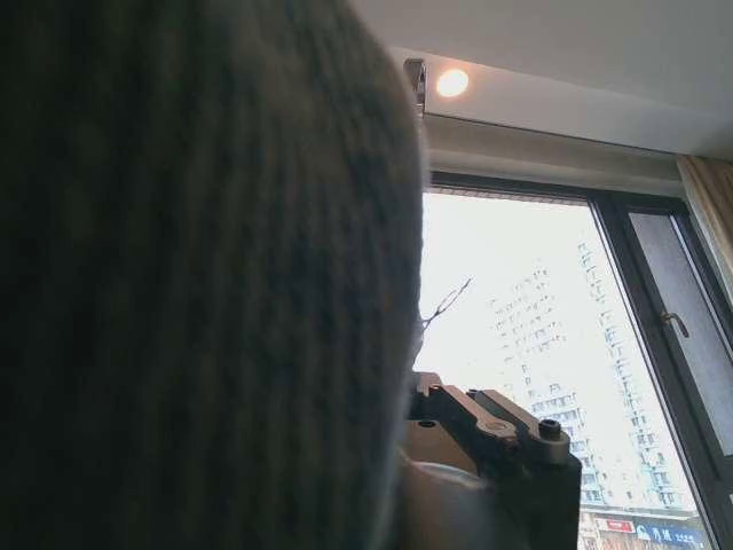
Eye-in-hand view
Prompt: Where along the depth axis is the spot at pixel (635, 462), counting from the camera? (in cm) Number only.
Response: 156

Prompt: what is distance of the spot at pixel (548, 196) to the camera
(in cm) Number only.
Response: 190

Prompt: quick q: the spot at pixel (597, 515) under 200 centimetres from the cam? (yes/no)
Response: Yes.

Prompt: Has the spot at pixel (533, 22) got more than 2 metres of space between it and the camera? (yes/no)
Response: No.

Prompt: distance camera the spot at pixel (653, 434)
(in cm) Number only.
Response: 162

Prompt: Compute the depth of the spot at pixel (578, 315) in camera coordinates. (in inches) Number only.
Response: 69

